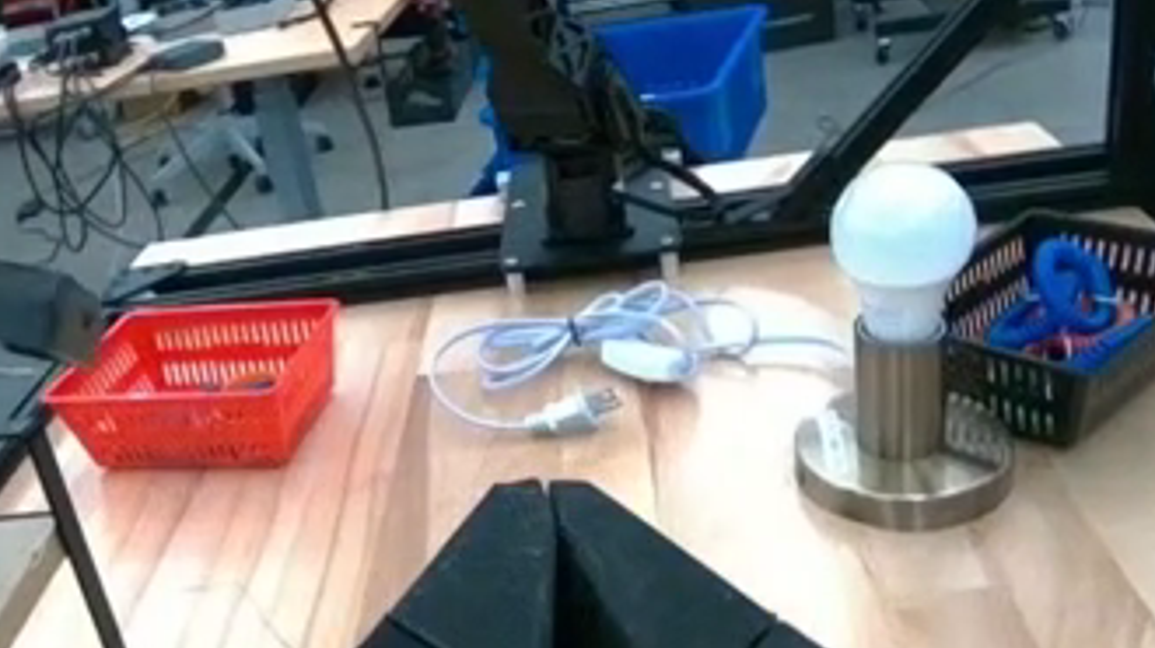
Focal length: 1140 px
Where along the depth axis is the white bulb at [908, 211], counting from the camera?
0.474 metres or so.
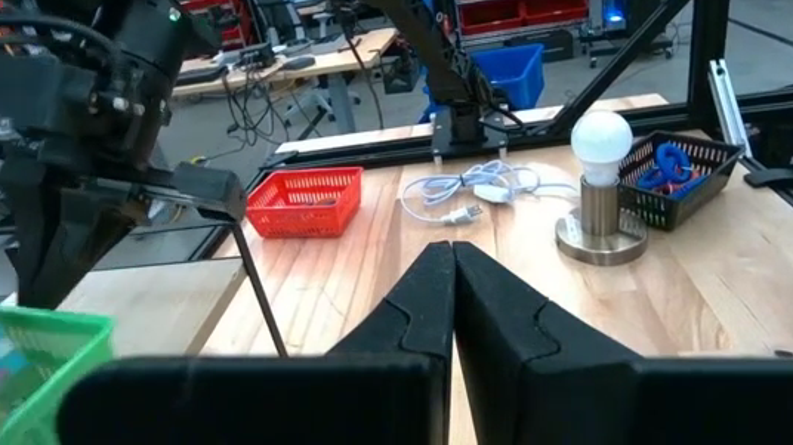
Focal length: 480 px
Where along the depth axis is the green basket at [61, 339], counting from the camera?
0.248 metres or so.
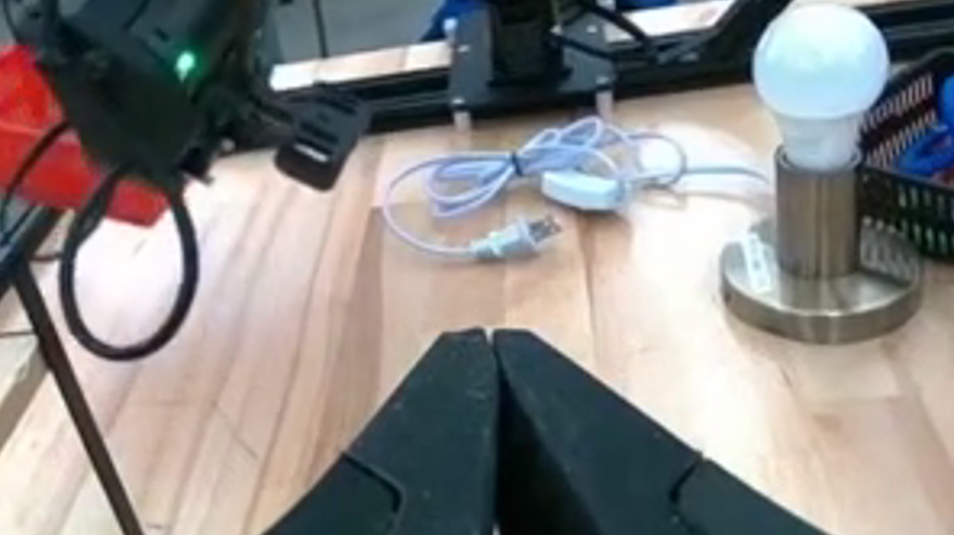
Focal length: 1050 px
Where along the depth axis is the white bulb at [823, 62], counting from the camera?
0.470 metres or so.
